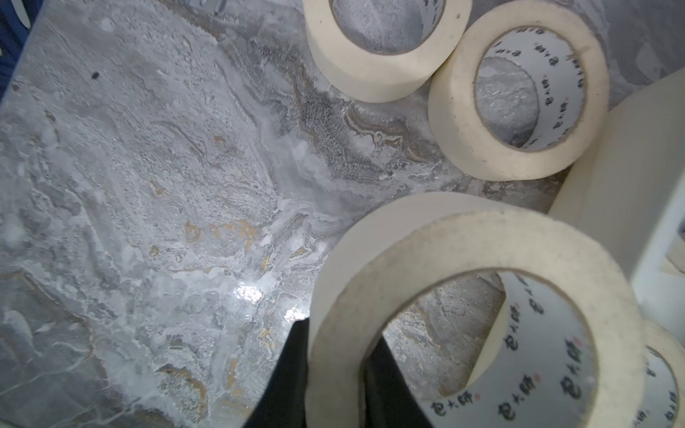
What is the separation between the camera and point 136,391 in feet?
0.64

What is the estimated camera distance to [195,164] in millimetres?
193

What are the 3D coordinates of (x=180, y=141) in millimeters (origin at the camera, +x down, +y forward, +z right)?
(-45, 193, -126)

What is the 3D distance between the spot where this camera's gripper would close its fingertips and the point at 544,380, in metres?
0.09

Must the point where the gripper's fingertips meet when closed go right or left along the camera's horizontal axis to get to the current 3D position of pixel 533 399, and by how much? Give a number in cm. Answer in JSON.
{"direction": "right", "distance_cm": 7.9}

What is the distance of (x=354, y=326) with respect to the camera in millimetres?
66

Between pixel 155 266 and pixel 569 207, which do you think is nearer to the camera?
pixel 569 207

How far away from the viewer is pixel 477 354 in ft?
0.67

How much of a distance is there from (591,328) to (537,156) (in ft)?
0.41

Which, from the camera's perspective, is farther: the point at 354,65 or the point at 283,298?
the point at 283,298

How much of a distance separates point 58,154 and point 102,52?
0.274 ft

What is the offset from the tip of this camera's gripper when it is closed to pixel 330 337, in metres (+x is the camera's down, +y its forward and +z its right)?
(-0.015, -0.030, -0.002)

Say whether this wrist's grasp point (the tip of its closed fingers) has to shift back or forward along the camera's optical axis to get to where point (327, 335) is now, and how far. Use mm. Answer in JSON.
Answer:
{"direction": "back", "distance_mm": 30}

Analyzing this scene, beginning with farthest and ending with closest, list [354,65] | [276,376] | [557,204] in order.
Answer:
[557,204] > [354,65] > [276,376]

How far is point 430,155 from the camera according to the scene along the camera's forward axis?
199 mm

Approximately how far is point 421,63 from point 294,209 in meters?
0.14

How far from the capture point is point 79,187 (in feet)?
0.63

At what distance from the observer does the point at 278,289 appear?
198mm

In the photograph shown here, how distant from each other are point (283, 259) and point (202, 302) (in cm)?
7.4

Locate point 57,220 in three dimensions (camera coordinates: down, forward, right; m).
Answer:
(0.015, 0.191, -0.223)

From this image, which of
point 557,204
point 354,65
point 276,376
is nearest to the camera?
point 276,376

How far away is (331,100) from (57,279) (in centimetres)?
25.9

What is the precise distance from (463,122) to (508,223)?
0.12 meters

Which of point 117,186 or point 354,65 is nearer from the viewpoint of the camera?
point 354,65

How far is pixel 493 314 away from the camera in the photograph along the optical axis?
203 mm

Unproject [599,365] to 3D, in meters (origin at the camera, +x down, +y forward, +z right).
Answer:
(0.051, 0.079, 0.086)

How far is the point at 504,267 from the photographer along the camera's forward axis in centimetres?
7.1
